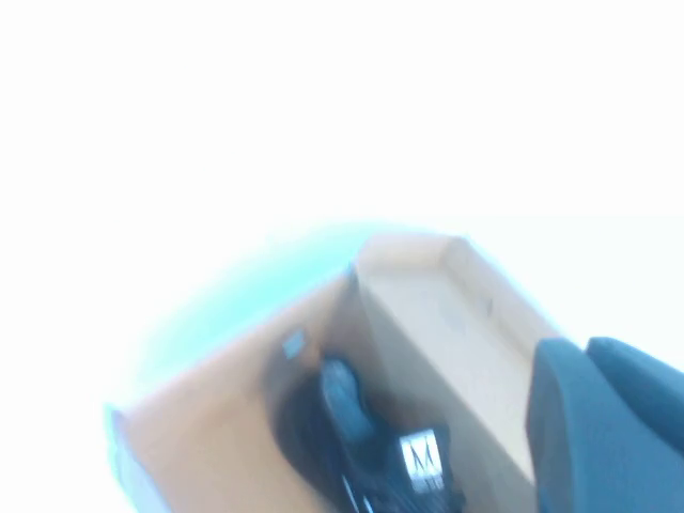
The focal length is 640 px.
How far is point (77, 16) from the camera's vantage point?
2.461 feet

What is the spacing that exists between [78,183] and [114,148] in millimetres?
58

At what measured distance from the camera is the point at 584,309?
2.178ft

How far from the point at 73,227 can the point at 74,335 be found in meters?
0.11

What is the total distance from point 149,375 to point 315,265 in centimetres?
19.7

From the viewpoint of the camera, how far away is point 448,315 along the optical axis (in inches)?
21.67

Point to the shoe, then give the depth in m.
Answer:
(353, 438), 0.478 m

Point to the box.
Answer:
(428, 310)

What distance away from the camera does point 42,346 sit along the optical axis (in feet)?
1.77

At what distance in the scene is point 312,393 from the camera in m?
0.51

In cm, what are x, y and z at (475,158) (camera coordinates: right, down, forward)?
(15.6, -11.5, 70.5)

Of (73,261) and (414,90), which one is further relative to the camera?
(414,90)

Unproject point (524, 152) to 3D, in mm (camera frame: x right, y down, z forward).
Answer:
(193, -113, 652)

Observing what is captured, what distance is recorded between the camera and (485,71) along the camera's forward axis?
654 mm

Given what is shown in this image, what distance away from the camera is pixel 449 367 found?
485mm

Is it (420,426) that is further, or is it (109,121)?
(109,121)

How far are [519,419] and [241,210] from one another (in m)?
0.34

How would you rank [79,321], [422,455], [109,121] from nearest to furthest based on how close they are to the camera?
[422,455], [79,321], [109,121]

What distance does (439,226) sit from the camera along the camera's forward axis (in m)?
0.72
